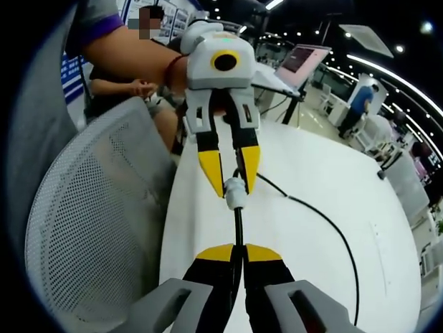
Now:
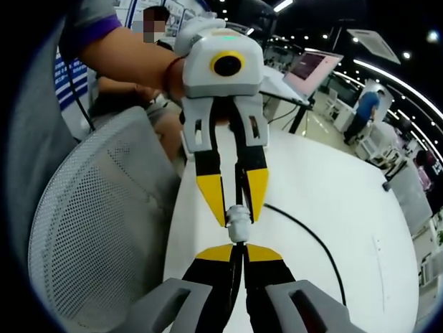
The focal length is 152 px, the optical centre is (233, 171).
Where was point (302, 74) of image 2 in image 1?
[293, 67]
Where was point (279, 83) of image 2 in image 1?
[271, 77]
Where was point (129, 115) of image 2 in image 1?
[130, 103]
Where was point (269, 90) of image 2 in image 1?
[260, 83]
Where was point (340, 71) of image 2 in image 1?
[333, 66]
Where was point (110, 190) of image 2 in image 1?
[111, 174]
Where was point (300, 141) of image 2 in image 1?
[293, 131]
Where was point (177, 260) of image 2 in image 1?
[176, 243]
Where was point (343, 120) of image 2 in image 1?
[337, 114]
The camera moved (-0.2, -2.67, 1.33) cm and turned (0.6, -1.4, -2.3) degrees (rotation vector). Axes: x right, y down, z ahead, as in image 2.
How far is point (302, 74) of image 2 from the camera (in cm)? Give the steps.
In image 1: (293, 67)
Lens distortion: too large to triangulate
Depth by eye ≈ 51.2 cm
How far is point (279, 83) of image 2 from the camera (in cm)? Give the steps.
In image 1: (271, 77)
Lens distortion: too large to triangulate
Depth by eye ≈ 59.9 cm
